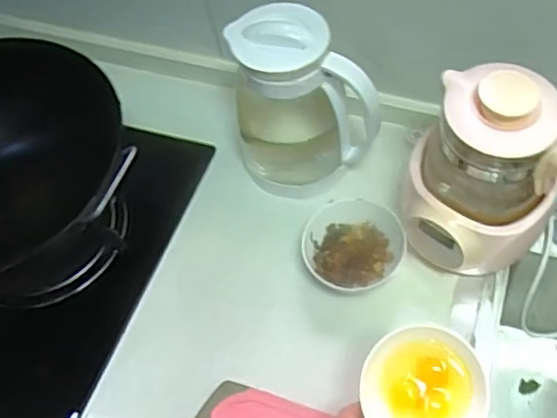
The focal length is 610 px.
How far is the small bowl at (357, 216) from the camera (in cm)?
69.6
